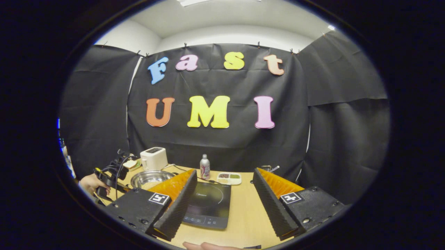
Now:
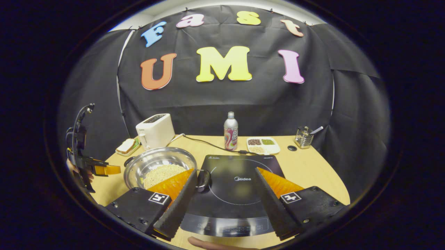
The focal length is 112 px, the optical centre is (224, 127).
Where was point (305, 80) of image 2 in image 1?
[276, 124]
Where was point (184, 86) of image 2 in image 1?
[178, 128]
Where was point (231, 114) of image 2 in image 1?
[204, 155]
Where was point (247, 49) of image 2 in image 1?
[228, 99]
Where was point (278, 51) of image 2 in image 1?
[254, 98]
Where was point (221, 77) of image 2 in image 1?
[205, 125]
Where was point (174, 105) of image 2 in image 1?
[169, 141]
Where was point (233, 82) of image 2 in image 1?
[215, 128]
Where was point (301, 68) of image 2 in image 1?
[274, 112]
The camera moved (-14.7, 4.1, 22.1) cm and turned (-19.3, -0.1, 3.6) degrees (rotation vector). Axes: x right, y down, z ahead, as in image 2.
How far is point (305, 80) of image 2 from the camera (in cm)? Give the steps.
Same point in image 1: (276, 124)
Lens distortion: too large to triangulate
Estimated depth ≈ 56.8 cm
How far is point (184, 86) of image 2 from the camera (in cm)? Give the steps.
Same point in image 1: (178, 128)
Lens distortion: too large to triangulate
Estimated depth ≈ 67.8 cm
